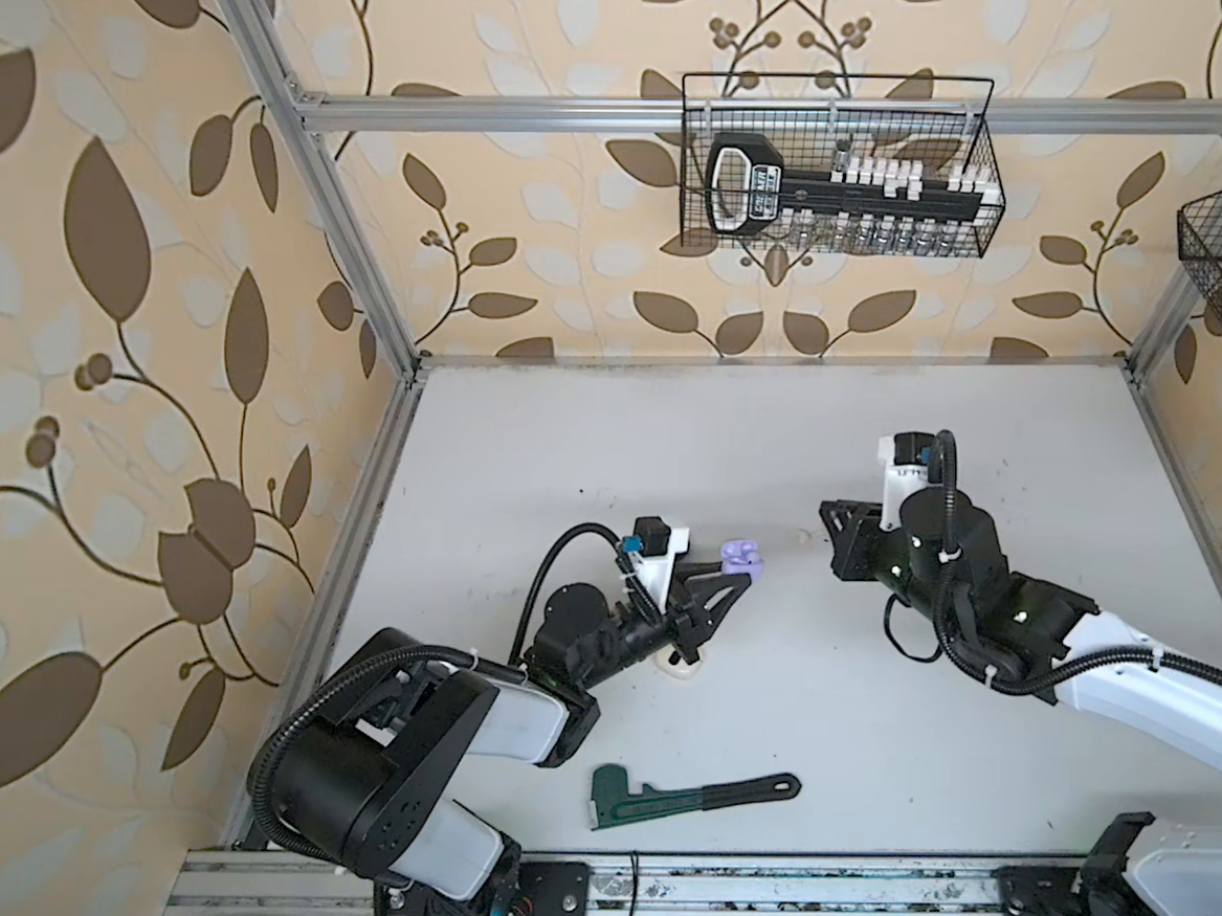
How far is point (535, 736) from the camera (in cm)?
63.8
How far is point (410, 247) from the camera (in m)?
1.105
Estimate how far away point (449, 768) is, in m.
0.486
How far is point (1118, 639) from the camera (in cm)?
54.5
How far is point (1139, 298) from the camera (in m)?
1.167
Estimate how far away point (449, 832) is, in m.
0.556
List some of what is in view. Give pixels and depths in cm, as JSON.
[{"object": "back wire basket", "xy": [831, 166], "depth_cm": 82.6}, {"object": "green pipe wrench", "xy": [609, 804], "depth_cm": 80.0}]
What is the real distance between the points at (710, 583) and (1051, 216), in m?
0.707
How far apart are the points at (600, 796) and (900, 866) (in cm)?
31.4
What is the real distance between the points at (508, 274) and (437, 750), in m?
0.813
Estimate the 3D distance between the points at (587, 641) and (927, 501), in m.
0.315
